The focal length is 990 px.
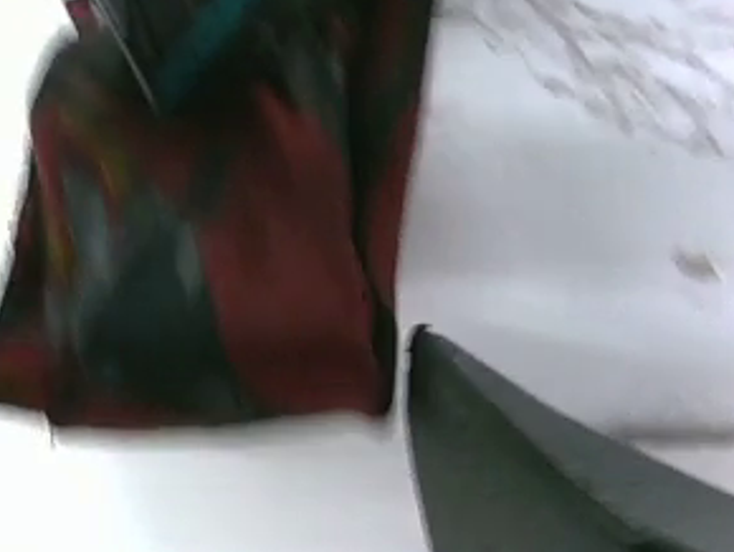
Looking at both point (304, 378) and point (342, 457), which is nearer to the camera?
point (304, 378)

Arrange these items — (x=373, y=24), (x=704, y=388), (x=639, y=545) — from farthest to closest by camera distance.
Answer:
(x=704, y=388) → (x=373, y=24) → (x=639, y=545)

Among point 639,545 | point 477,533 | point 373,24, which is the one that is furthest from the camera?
point 373,24

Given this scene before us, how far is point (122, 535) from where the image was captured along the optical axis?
0.188m

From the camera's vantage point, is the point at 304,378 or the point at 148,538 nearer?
the point at 304,378

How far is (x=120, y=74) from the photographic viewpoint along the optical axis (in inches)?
5.09

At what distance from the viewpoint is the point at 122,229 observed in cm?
12.7

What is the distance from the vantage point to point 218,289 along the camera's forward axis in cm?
13.0

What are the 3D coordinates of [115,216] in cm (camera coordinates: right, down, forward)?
(-3.3, -0.8, 12.7)

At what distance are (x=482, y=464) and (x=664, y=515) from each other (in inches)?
1.29

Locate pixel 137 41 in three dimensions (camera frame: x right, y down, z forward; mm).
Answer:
(-28, -29, 119)

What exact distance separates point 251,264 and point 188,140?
0.060 feet

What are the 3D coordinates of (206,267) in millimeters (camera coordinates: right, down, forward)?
(-21, -1, 129)

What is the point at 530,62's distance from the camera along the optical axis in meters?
0.165

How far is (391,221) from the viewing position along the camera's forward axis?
16.8 centimetres

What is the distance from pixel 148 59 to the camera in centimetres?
12.2

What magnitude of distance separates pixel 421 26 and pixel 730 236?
0.062 metres

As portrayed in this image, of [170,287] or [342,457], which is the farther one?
[342,457]

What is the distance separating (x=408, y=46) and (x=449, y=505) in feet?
0.238

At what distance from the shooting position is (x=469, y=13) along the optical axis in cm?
16.3

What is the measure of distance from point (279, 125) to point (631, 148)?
0.066 meters

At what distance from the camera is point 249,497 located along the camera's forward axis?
0.186 metres

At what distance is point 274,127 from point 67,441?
0.084m
